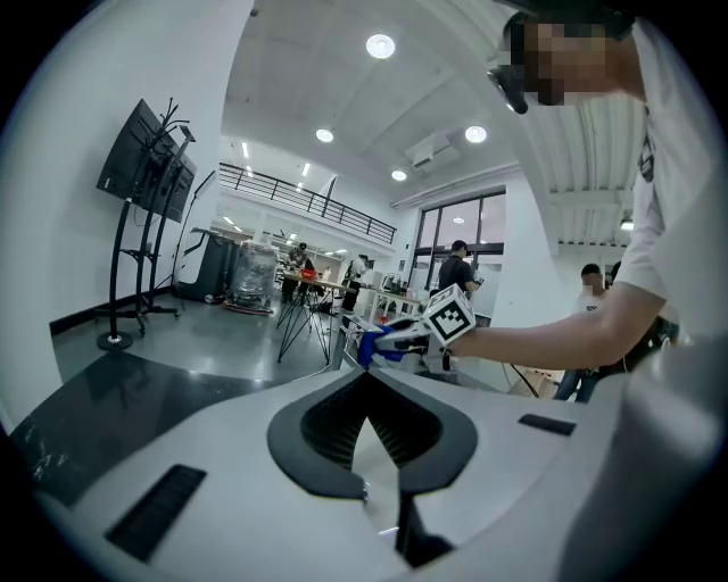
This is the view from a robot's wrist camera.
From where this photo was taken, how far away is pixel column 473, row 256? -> About 187.3 in.
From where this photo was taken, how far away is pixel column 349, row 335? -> About 12.8 in.
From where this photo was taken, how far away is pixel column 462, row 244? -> About 71.5 in.
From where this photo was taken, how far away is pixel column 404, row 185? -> About 262.8 in.
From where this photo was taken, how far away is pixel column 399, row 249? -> About 292.5 in.
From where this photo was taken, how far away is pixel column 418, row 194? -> About 240.3 in.
